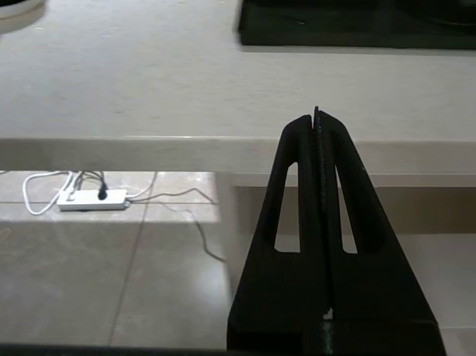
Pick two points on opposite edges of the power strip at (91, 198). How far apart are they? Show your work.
Physical span ≈ 22.2 cm
Edge pixels: (57, 200), (125, 198)
Span in pixels = √((125 - 57)² + (200 - 198)²) = 68 px
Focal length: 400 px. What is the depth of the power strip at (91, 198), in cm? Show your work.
Depth = focal length × physical span / span in pixels = 400 × 22.2 / 68 = 130.6 cm
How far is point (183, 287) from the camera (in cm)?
110.4
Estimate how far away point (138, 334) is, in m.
1.01
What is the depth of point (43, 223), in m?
1.24
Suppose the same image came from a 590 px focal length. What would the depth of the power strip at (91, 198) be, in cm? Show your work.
Depth = focal length × physical span / span in pixels = 590 × 22.2 / 68 = 192.6 cm
